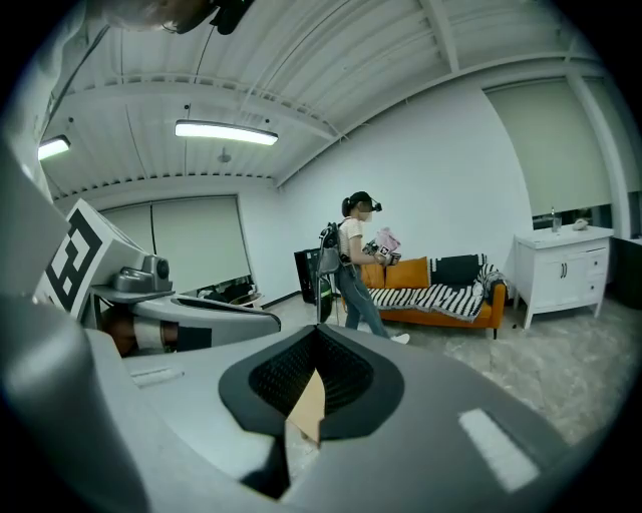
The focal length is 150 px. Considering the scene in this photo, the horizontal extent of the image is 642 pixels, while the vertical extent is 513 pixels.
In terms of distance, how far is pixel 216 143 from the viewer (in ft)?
5.553

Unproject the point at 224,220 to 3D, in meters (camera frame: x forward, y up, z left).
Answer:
(2.861, 0.648, 2.000)

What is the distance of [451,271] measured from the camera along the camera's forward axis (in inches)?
53.83

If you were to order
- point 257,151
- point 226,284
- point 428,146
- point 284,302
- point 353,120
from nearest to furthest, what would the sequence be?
point 428,146 < point 353,120 < point 257,151 < point 226,284 < point 284,302

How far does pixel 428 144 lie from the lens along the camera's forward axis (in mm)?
1333

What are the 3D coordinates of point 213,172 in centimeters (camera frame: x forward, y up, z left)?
(241.5, 154.2, 207.3)

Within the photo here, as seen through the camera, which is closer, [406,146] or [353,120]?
[406,146]

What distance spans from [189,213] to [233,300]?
190.6cm

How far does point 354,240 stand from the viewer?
1.079 m

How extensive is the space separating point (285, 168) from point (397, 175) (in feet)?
7.887

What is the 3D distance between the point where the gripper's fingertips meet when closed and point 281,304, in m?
3.421

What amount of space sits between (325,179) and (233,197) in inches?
81.23

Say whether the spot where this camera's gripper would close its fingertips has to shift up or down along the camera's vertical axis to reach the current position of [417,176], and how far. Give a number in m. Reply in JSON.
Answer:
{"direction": "up", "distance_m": 0.954}

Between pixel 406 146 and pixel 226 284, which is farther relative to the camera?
pixel 226 284

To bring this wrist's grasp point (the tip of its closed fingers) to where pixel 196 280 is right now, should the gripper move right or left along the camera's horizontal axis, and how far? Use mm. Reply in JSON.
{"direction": "left", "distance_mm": 2364}

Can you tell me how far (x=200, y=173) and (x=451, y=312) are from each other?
4129mm

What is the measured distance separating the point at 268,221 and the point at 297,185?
1042 millimetres

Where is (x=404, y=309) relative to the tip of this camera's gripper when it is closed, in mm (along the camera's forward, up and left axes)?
(1194, -501, -828)

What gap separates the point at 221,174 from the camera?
2613 millimetres

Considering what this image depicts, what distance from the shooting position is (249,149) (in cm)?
211.3

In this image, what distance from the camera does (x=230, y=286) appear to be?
9.502ft

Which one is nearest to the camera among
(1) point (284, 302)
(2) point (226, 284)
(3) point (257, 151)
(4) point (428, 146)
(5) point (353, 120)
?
(4) point (428, 146)

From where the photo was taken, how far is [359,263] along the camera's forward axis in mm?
1084

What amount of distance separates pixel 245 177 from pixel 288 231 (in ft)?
5.256

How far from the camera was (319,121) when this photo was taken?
178.3cm

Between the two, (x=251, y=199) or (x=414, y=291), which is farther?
(x=251, y=199)

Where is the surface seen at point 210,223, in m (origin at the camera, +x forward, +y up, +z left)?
(2.668, 0.563, 2.211)
